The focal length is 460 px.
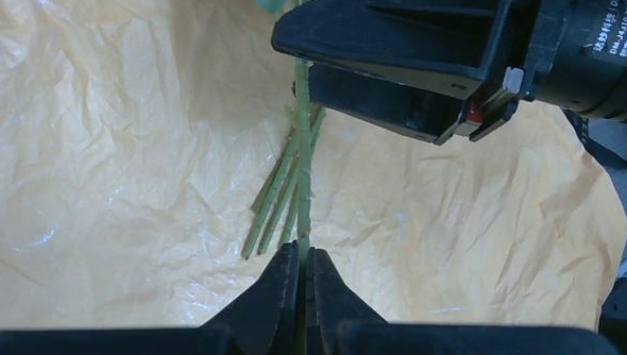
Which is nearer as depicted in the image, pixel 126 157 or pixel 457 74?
pixel 457 74

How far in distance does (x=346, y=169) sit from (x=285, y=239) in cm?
7.5

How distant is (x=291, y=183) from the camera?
1.065 feet

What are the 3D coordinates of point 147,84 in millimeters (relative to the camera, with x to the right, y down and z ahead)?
(-98, -55, 273)

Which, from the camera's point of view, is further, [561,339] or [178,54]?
[178,54]

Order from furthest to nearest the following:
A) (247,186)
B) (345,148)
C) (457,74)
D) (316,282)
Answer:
1. (345,148)
2. (247,186)
3. (457,74)
4. (316,282)

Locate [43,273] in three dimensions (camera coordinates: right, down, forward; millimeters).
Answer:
(-144, 51, 239)

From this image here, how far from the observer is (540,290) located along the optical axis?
0.41 meters

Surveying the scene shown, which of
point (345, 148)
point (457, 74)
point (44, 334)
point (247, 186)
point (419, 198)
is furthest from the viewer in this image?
point (419, 198)

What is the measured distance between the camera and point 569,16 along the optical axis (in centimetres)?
17.7

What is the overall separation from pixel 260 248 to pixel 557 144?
323 mm

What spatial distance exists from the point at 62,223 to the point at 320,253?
0.18 m

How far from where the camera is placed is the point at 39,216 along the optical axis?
239 millimetres

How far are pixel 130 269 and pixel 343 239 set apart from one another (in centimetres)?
14.9

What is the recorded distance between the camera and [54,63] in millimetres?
235

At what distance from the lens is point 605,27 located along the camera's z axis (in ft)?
0.58

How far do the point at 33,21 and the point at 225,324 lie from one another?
21.4 centimetres

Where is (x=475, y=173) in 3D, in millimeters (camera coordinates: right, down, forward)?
(146, -3, 414)

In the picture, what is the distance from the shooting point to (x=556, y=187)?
0.44 metres

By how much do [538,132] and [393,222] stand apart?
7.71 inches

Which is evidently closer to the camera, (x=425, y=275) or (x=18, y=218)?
(x=18, y=218)

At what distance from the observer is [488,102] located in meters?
0.19

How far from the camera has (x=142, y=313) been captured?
0.26m
